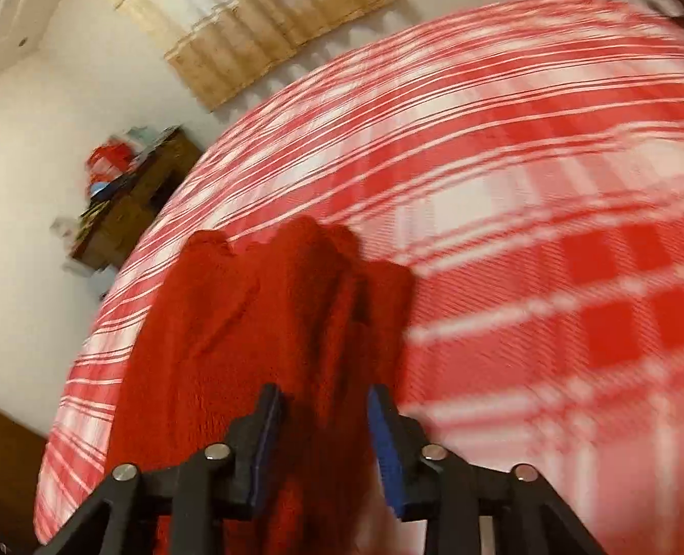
Of the point at x=424, y=314 and the point at x=585, y=403, the camera is farther from the point at x=424, y=314.
The camera sees the point at x=258, y=435 at a depth of 8.2cm.
In the depth comparison of the point at x=460, y=95 and the point at x=392, y=56, the closer one is the point at x=460, y=95.
